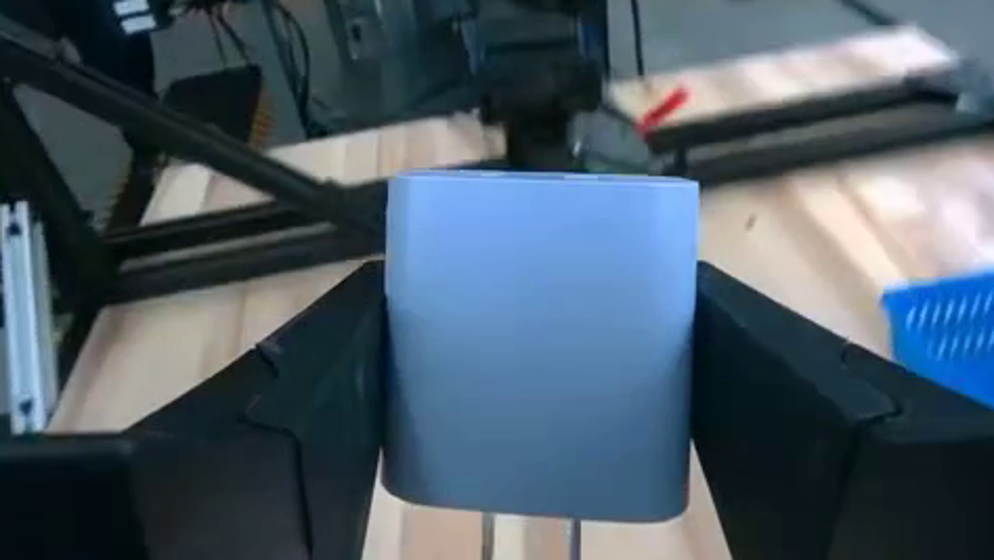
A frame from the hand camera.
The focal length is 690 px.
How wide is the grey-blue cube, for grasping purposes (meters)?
0.04
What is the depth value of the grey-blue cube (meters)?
0.09
